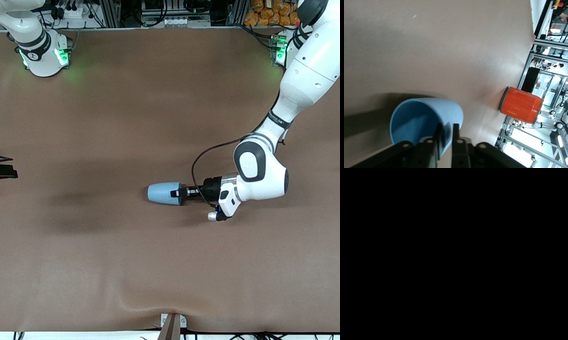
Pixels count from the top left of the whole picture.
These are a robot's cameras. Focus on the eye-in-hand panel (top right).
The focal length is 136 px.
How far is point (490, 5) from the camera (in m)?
0.310
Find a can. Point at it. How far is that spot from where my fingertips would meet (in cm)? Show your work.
Where the fingertips would meet: pixel (448, 136), depth ≈ 16.4 cm
Can: pixel (520, 105), depth ≈ 73.3 cm
Ahead = object depth - fingertip depth = 73.3 - 16.4 = 56.9 cm
Right of the fingertips ≈ 35.7 cm
Down from the fingertips ≈ 4.5 cm
Total distance = √(ahead² + right² + down²) = √(56.9² + 35.7² + 4.5²) = 67.3 cm
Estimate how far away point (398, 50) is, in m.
0.155
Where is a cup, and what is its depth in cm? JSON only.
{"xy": [424, 115], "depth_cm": 21.7}
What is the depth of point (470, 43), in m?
0.290
